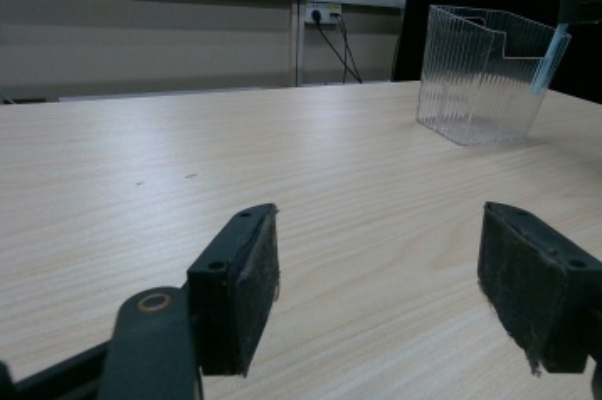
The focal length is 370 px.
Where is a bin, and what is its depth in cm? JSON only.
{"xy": [483, 76], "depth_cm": 31.7}
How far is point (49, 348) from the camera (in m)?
0.137
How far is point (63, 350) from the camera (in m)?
0.137
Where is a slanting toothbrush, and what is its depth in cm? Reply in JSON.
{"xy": [549, 57], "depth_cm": 34.1}
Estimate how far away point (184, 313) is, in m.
0.062
